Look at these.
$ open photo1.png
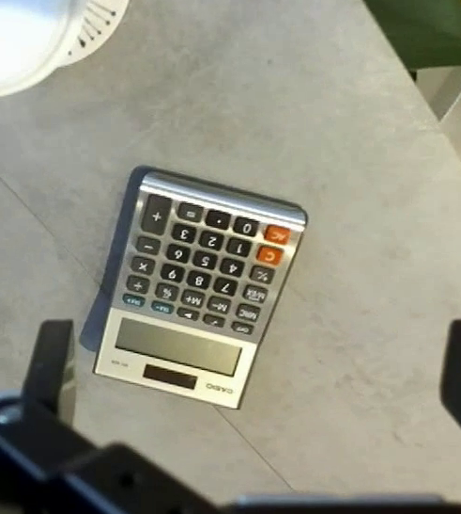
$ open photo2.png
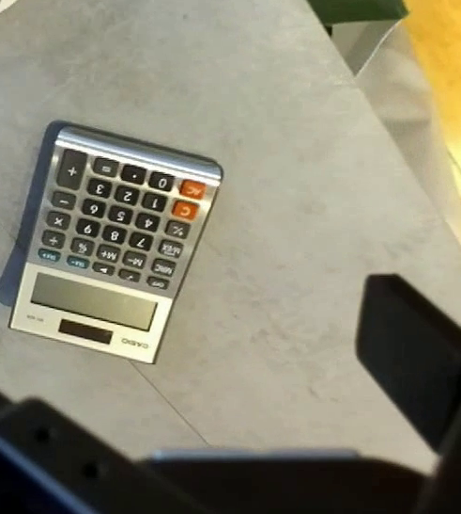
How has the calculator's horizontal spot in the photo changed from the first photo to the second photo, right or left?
left
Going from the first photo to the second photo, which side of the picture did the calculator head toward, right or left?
left
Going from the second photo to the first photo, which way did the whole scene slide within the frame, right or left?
right
